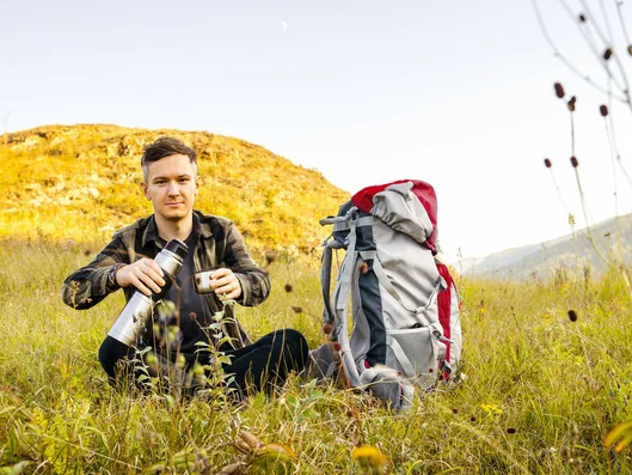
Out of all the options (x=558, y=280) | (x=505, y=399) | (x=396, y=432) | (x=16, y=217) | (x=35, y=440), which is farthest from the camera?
(x=16, y=217)

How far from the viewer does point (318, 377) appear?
295 centimetres

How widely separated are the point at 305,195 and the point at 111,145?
9.51m

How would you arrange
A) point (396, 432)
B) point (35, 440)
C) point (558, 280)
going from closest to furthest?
point (35, 440), point (396, 432), point (558, 280)

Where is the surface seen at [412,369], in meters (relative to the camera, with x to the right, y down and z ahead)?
(0.50, 0.68, 2.65)

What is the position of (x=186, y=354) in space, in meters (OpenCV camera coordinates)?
(-0.70, 0.63, 2.74)

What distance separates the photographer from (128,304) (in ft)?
7.16

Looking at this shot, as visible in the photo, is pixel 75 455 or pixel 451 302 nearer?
pixel 75 455

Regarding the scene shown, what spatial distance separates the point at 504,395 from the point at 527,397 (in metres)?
0.11

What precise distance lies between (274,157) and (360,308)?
86.1 ft

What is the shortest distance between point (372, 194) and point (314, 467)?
1706mm

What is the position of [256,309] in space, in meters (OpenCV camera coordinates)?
(-0.54, 0.65, 4.63)

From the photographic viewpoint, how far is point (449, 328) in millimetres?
2928

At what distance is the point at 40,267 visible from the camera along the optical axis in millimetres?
6172

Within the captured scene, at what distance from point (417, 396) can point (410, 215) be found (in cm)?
94

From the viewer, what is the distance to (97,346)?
3325 millimetres

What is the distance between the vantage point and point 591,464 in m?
1.81

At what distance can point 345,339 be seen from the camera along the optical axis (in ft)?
8.89

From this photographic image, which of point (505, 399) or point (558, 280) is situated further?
point (558, 280)

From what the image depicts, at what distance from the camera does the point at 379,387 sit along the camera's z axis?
8.45 feet

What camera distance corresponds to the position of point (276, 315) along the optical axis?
4.27m

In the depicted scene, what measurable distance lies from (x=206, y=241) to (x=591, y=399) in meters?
2.11

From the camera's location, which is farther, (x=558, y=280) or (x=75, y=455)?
(x=558, y=280)
